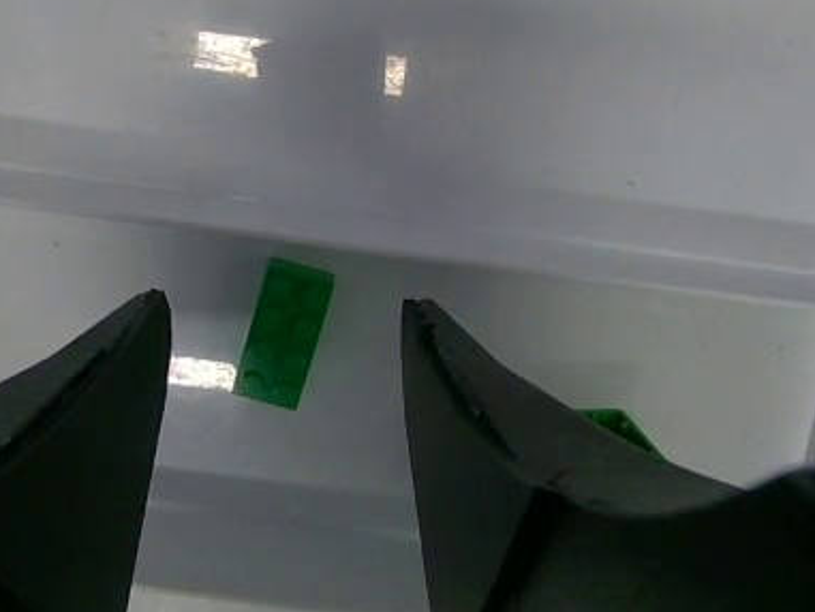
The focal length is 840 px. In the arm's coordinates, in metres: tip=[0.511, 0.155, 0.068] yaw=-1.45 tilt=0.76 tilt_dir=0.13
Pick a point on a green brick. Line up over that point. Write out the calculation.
Green brick: pixel (291, 302)
Where the gripper would land: (293, 265)
Error right in the image ≈ 0.000 m
Error up in the image ≈ -0.008 m
Image right, in the arm's axes = (cos(yaw), sin(yaw)) = (cos(-1.45), sin(-1.45)) = (0.121, -0.993)
Image up, in the arm's axes = (-sin(yaw), cos(yaw)) = (0.993, 0.121)
Move = error right × image right + error up × image up = 0.000 × (0.121, -0.993) + (-0.008) × (0.993, 0.121) = (-0.008, -0.001) m
Target = tip + move = (0.511, 0.155) + (-0.008, -0.001) = (0.503, 0.154) m
Distance to move = √((-0.008)² + (-0.001)²) = 0.008 m
Lined up before the move (within 0.02 m)? 0.008 < 0.02, so yes
